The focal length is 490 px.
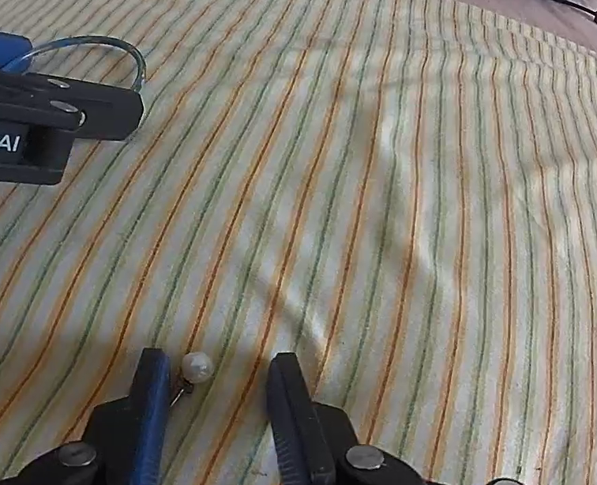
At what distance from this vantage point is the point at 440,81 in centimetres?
20.8

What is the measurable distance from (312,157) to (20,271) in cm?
10.4

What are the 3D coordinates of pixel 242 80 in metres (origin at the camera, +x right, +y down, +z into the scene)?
(-0.021, -0.066, 0.189)

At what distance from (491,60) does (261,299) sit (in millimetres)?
183

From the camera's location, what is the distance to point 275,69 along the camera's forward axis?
0.640 feet

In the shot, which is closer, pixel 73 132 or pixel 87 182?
pixel 73 132

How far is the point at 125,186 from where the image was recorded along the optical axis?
0.150 meters

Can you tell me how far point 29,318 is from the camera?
0.119 metres

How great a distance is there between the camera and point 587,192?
0.594 ft

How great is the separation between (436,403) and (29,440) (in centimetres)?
10.6

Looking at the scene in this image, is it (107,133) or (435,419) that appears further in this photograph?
(107,133)

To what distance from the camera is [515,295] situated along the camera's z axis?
147 mm

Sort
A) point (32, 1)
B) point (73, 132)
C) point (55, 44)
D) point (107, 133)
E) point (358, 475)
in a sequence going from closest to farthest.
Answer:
1. point (358, 475)
2. point (73, 132)
3. point (107, 133)
4. point (55, 44)
5. point (32, 1)

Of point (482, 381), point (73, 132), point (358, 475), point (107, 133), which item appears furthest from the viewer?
point (107, 133)

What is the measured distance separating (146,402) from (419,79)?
0.590ft

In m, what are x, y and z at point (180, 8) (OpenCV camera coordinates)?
(-0.056, -0.119, 0.220)

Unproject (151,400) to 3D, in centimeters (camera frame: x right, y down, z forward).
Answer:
(-2.7, 3.0, 8.5)

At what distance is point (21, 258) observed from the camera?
0.129 metres

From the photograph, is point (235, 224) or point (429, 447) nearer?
point (429, 447)

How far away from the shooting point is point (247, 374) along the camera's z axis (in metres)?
0.121

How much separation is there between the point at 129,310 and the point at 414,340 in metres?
0.080

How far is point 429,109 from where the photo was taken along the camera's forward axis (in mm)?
195
